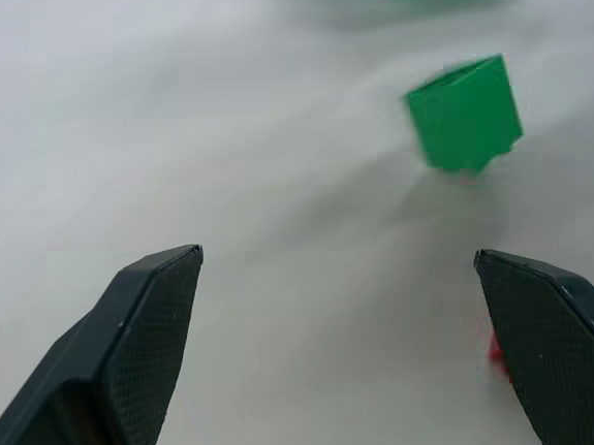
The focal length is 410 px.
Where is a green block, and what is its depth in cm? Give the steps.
Location: (463, 110)
Edges: (418, 133), (514, 105)
Size in pixels = √((514 − 418)² + (133 − 105)²) = 100 px
Real size ≈ 4.5 cm
Depth = focal length × real size ÷ size in pixels = 410 × 4.5 ÷ 100 = 18.4 cm
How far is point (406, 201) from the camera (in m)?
0.202
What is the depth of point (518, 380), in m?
0.082
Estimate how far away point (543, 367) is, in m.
0.074
